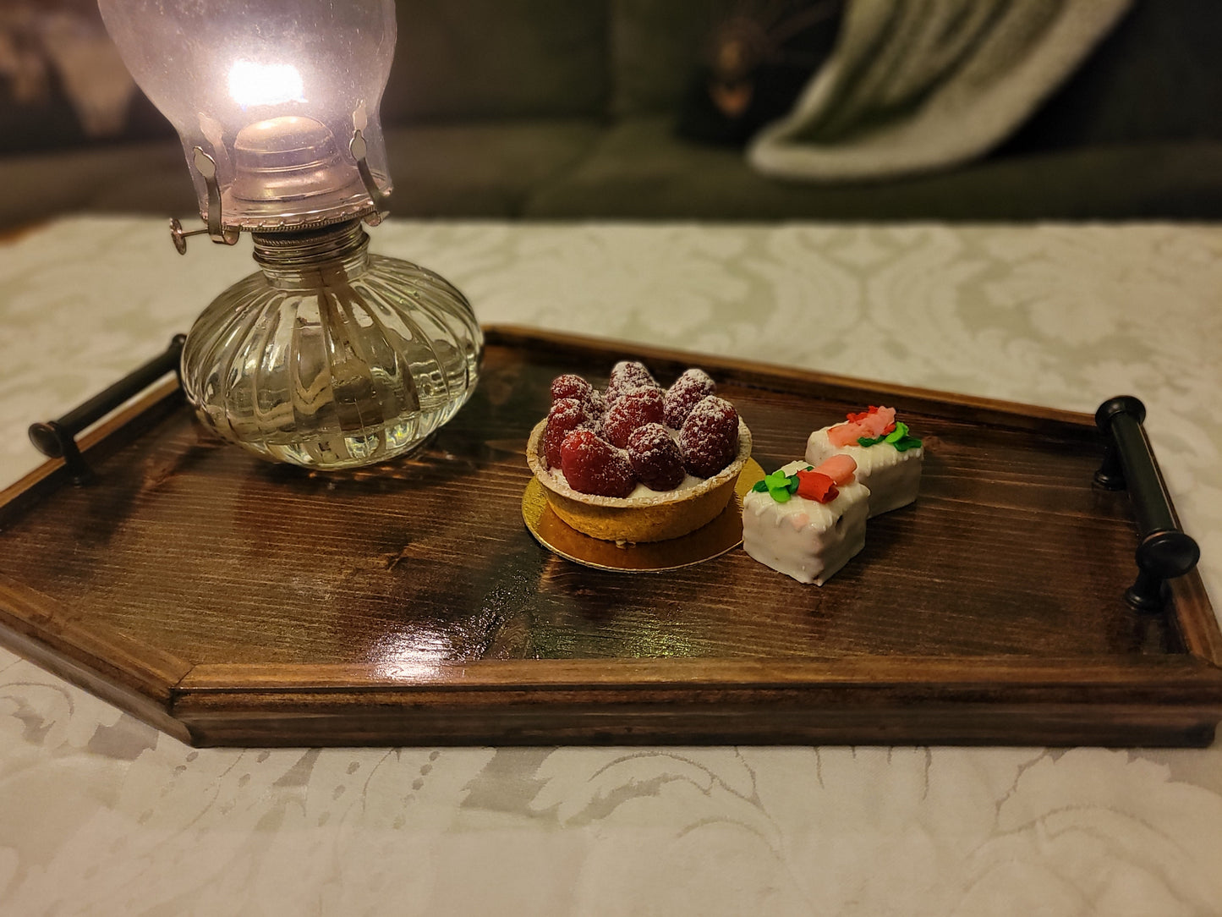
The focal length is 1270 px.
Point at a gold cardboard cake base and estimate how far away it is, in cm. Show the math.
Location: (644, 551)
Edge pixels: (534, 537), (742, 529)
Span in pixels = √((742 - 534)² + (537 - 529)²) = 208 px
Physical span ≈ 7.5 cm
Depth = focal length × physical span / span in pixels = 1270 × 7.5 / 208 = 45.8 cm
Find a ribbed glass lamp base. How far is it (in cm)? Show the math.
Location: (331, 354)
Edge pixels: (183, 363), (480, 341)
Span in pixels = √((480 - 183)² + (363 - 341)²) = 298 px
Physical span ≈ 11.7 cm
Depth = focal length × physical span / span in pixels = 1270 × 11.7 / 298 = 49.9 cm
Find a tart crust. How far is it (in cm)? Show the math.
Location: (639, 508)
Edge pixels: (549, 499), (727, 502)
Span in pixels = √((727 - 549)² + (502 - 499)²) = 178 px
Physical span ≈ 6.3 cm
Depth = focal length × physical span / span in pixels = 1270 × 6.3 / 178 = 44.9 cm
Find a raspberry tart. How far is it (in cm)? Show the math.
Location: (639, 455)
Edge pixels: (527, 458), (749, 450)
Span in pixels = √((749 - 527)² + (458 - 450)²) = 222 px
Physical span ≈ 7.9 cm
Depth = focal length × physical span / span in pixels = 1270 × 7.9 / 222 = 45.2 cm
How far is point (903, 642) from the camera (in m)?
0.408
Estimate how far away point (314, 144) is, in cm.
46.4
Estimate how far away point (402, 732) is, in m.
0.416
